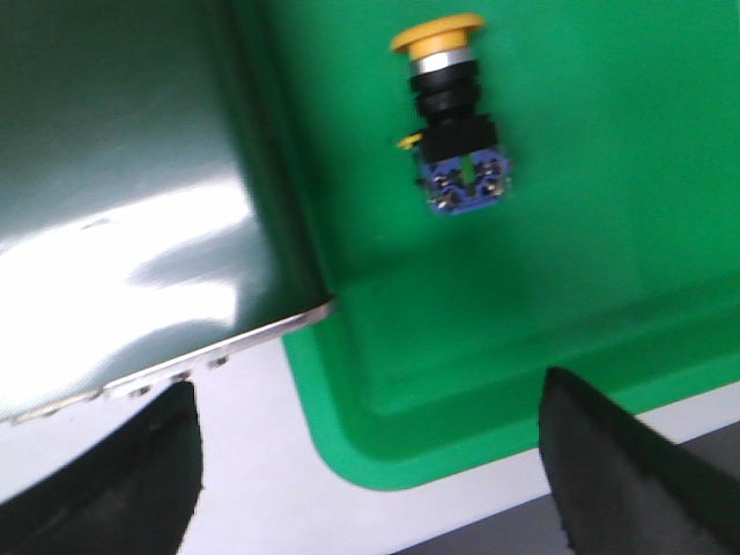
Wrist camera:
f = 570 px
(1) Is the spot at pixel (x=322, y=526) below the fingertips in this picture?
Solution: Yes
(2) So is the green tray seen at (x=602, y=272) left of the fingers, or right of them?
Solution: Right
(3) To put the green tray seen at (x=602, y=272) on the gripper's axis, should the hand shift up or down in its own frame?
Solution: Down
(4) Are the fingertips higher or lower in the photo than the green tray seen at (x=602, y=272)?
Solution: Lower
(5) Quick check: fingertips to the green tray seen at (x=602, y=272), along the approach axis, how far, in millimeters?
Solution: 158 millimeters
